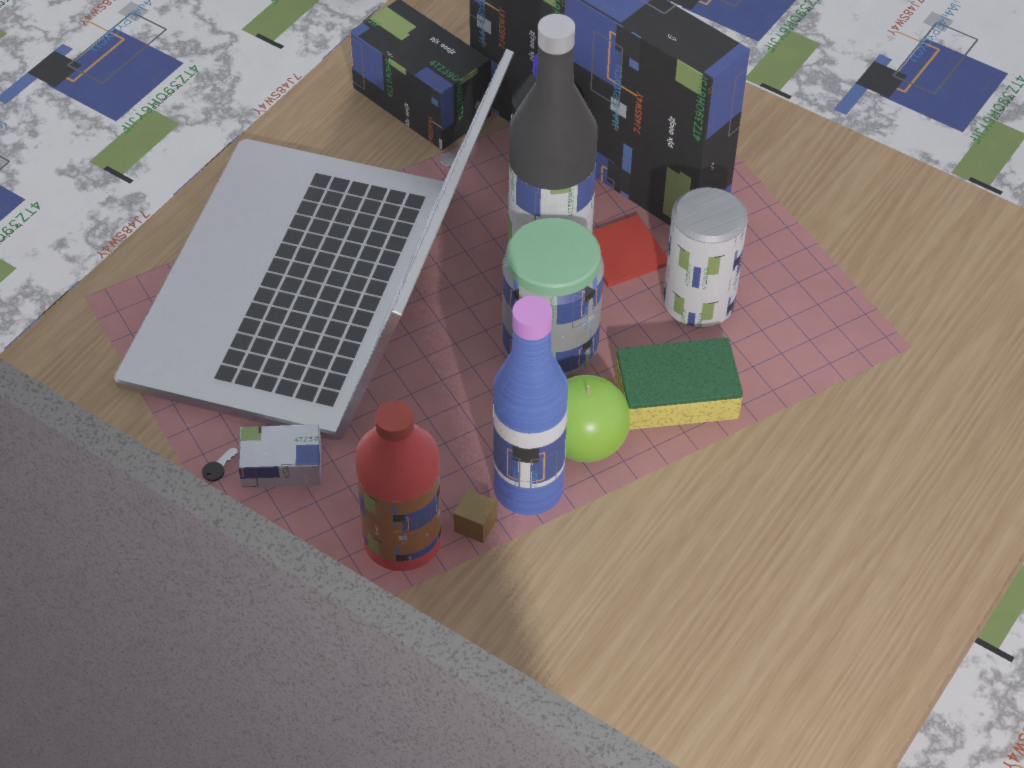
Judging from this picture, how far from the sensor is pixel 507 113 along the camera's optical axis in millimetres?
1934

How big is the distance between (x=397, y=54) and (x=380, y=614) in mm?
992

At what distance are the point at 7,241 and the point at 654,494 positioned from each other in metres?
1.501

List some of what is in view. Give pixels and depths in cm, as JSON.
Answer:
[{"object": "laptop", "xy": [292, 284], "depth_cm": 179.0}, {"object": "can", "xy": [704, 256], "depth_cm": 169.8}]

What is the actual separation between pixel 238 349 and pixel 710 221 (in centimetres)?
43.4

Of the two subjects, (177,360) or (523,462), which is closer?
(523,462)

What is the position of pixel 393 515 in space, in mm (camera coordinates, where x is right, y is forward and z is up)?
(-94, 1550, -104)

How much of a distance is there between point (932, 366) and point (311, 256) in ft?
1.889

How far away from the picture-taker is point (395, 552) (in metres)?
1.592

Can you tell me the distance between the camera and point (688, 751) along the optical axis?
151.3cm

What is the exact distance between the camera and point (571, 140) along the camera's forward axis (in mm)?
1644

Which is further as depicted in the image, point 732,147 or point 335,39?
point 335,39

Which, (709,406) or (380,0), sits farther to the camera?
(380,0)

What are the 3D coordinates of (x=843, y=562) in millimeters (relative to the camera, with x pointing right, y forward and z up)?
(275, 1622, -148)

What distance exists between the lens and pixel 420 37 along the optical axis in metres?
1.906

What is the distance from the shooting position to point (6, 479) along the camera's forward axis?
1171 mm

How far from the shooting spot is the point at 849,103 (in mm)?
3045

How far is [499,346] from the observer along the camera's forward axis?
1763 mm
